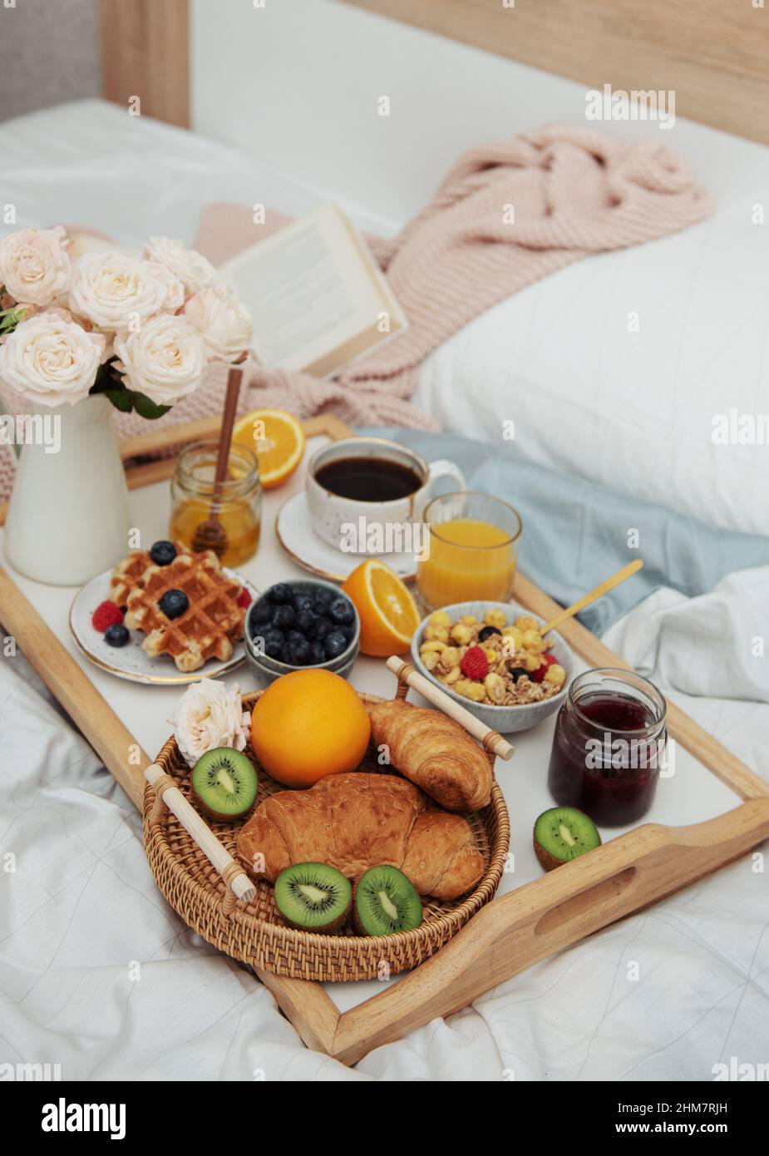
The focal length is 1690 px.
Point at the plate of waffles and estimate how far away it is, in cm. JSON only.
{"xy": [165, 616], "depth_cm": 134.4}
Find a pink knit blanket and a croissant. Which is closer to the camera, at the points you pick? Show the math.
Pink knit blanket: pixel (473, 255), depth ≈ 181.9 cm
Croissant: pixel (362, 833), depth ≈ 117.2 cm
Comparison: 117.2 < 181.9
Closer to the camera: croissant
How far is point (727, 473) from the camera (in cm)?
155.3
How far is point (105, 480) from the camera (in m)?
1.409
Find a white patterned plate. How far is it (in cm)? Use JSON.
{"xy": [132, 649], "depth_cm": 136.7}
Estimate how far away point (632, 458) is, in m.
1.609
